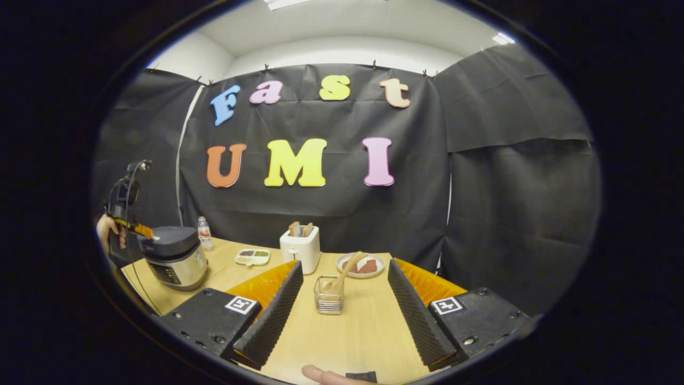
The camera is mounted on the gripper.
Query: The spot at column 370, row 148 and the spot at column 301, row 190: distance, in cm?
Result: 46.3 cm
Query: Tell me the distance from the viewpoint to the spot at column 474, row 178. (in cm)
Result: 69.2 cm
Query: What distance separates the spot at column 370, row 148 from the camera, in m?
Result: 0.912 m
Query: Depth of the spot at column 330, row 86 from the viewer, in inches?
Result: 35.9 in
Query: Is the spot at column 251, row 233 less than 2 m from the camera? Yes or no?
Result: yes
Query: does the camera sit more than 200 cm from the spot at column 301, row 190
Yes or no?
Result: no
